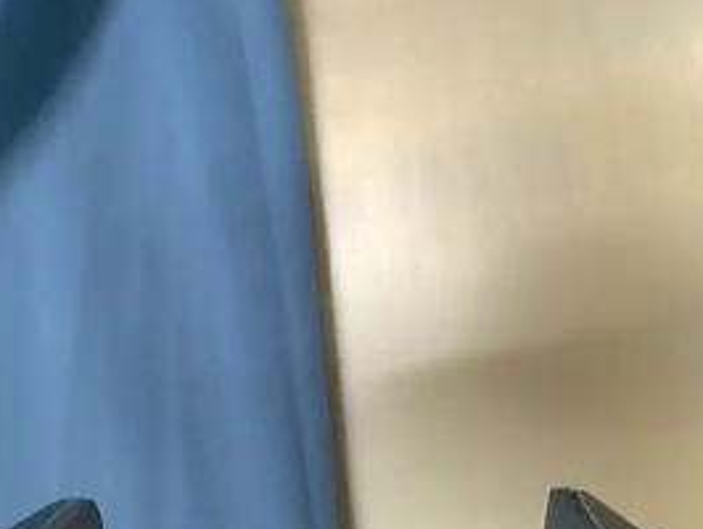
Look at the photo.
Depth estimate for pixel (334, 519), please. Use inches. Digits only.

8.6

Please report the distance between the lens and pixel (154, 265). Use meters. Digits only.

0.227

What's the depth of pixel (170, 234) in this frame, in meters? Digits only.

0.225

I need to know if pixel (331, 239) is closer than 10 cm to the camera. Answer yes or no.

no

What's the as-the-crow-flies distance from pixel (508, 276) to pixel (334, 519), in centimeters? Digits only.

6.4

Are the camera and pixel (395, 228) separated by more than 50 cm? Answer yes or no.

no

